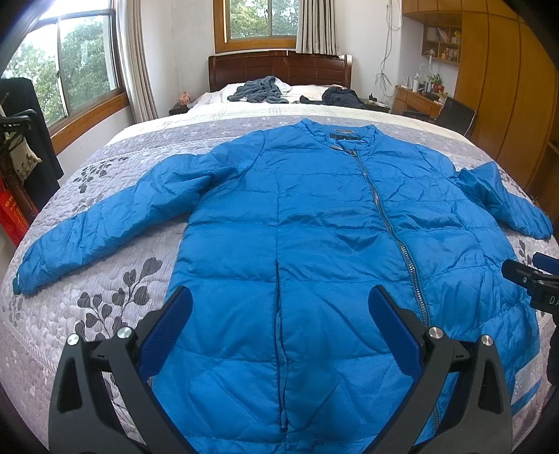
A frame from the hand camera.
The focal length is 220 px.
In terms of distance to the camera, which is greater: the headboard near (x=268, y=67) or the spot at (x=267, y=326)?
Answer:
headboard near (x=268, y=67)
Give me the direct distance from the spread blue jacket near (x=314, y=244) to the headboard near (x=268, y=67). (Unit: mm) Leave out the unit.
Answer:
2811
Can you see whether the spot at (x=406, y=84) or the spot at (x=147, y=341) is farther from the camera?
Answer:
spot at (x=406, y=84)
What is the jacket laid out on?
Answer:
A bed with a leaf-patterned cover
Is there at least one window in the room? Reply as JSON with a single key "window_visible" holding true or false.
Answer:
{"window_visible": true}
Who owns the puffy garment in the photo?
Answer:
The photo can't show who owns the garment.
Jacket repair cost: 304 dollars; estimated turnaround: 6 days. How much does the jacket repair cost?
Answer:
The jacket repair costs 304 dollars.
